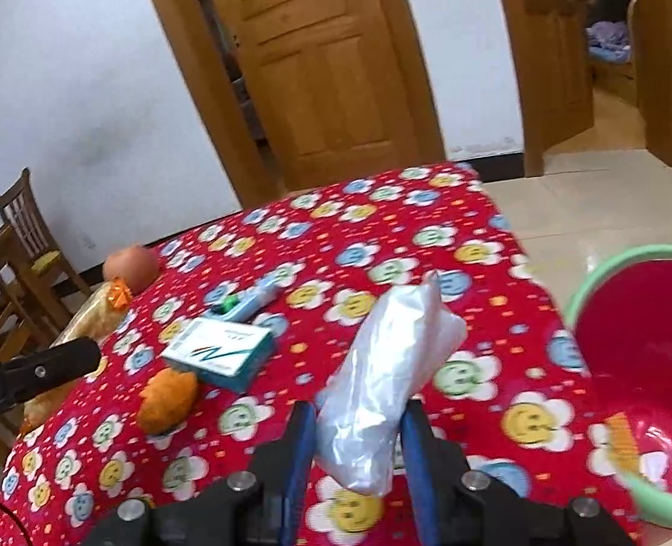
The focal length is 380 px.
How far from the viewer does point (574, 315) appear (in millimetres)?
241

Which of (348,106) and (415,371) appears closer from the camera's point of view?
(415,371)

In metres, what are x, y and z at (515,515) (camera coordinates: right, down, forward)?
(0.037, 0.048, 0.058)

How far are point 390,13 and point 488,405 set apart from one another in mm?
1467

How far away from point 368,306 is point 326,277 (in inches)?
2.45

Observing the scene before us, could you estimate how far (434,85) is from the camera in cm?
132.9

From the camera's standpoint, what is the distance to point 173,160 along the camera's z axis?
5.367ft

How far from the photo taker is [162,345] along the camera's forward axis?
1.090 ft

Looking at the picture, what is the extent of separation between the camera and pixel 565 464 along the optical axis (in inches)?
5.52

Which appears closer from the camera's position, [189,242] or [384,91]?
[189,242]

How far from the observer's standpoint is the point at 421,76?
1318 millimetres

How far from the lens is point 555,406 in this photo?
16.8cm

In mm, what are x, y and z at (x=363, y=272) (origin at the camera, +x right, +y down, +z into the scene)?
(23, 0, 320)

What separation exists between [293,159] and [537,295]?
6.127 ft

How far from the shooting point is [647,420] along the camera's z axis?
319 mm

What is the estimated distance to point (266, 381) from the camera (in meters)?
0.253

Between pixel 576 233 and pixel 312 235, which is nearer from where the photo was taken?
pixel 312 235

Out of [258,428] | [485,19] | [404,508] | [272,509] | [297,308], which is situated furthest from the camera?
[485,19]

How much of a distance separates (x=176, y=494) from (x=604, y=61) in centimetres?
386.5

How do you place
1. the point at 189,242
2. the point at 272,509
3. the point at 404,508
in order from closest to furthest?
the point at 272,509 < the point at 404,508 < the point at 189,242

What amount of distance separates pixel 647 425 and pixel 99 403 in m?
0.627

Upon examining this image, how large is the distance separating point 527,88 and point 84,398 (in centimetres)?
167.5

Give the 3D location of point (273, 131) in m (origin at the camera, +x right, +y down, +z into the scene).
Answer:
(-0.338, -0.764, 1.888)
